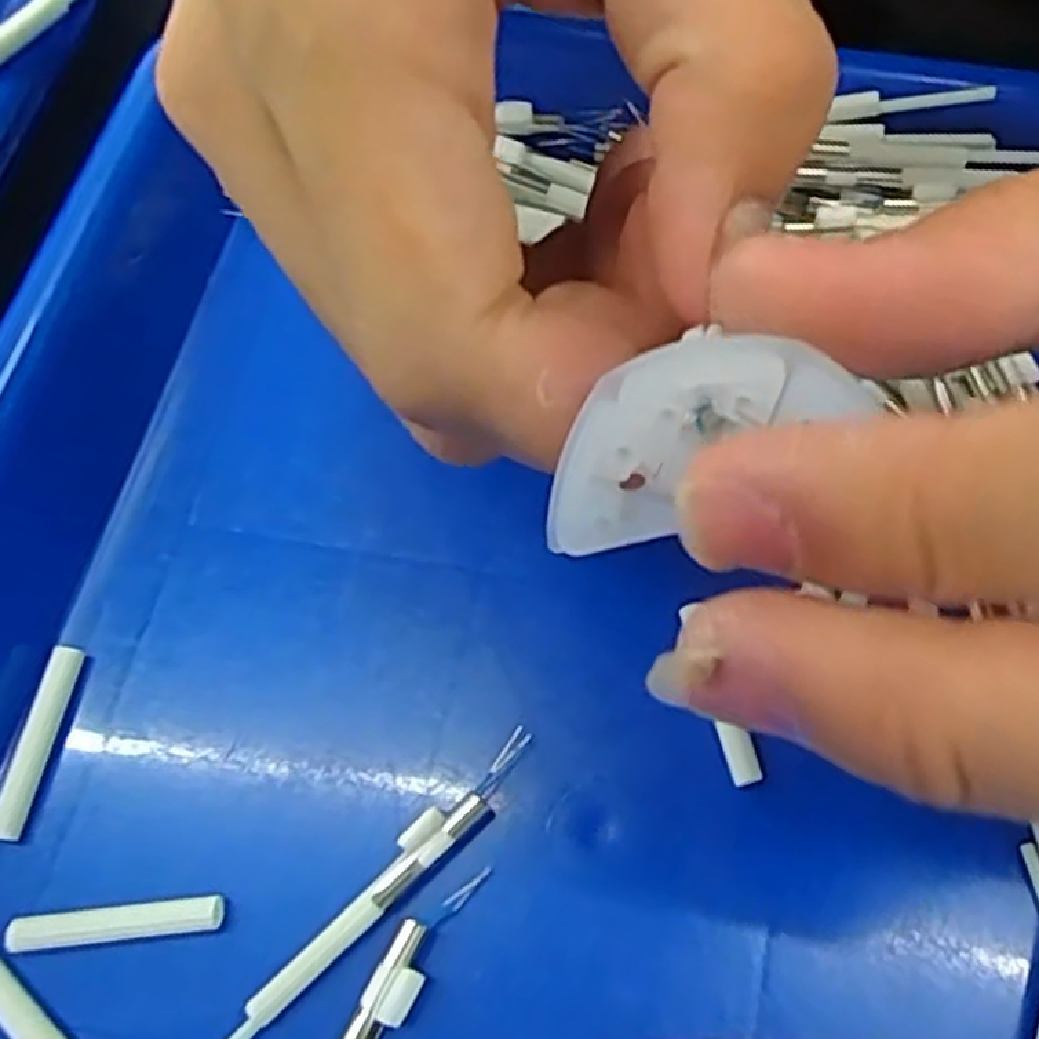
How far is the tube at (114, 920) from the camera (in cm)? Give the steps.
Edge pixels: (3, 937), (226, 910)
True span ≈ 3.7 cm
Span in pixels = √((226 - 3)² + (937 - 910)²) = 225 px
Focal length ≈ 980 px
Depth = focal length · true span / span in pixels = 980 · 3.7 / 225 = 16.1 cm
